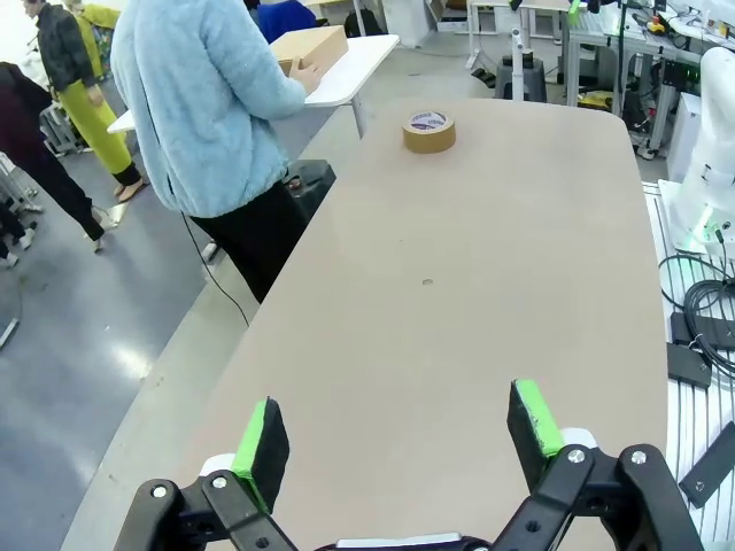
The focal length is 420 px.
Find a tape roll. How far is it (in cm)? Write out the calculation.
Location: (430, 132)
Edge pixels: (403, 132), (455, 132)
Apparent span = 455 - 403 = 52 px
True span ≈ 10.4 cm
Distance = focal length * true span / apparent span = 420 * 10.4 / 52 = 84.0 cm
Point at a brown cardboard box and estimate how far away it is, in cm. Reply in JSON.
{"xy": [323, 45], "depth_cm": 121.0}
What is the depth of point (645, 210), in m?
0.606
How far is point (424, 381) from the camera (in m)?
0.504
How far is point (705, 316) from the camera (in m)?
0.599
